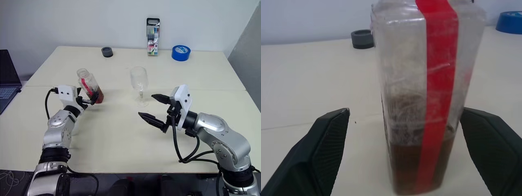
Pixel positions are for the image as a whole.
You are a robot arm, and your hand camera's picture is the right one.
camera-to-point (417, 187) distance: 12 centimetres
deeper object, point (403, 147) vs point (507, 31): point (507, 31)
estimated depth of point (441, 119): 8 centimetres
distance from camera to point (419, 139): 9 centimetres
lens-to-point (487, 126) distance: 7 centimetres
